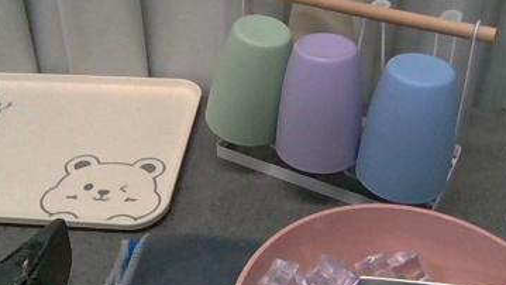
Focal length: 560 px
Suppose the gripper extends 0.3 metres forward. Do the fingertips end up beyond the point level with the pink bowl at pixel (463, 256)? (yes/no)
Yes.
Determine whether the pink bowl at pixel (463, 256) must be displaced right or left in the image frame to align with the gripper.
left
